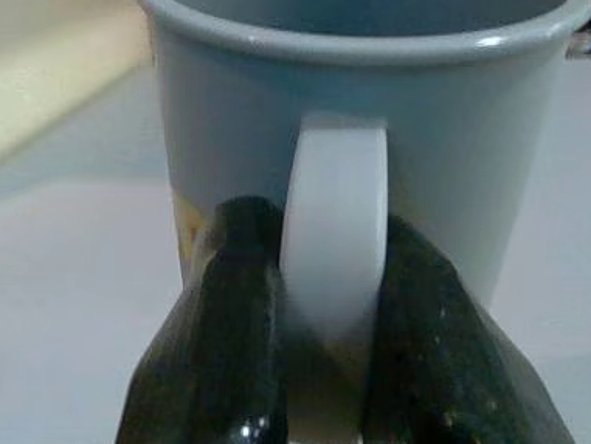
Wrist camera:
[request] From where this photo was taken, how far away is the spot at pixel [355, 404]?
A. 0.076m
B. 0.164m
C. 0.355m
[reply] A
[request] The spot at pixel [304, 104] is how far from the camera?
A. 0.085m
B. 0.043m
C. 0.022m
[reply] A
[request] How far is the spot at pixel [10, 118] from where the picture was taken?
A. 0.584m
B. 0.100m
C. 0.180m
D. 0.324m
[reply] A
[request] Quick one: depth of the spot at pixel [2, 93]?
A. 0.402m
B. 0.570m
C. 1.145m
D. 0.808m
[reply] B
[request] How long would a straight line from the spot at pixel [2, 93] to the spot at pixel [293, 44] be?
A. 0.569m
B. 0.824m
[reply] A
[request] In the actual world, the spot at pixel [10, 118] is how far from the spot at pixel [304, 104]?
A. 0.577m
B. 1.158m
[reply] A
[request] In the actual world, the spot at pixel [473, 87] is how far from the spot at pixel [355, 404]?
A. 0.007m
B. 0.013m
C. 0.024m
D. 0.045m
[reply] D
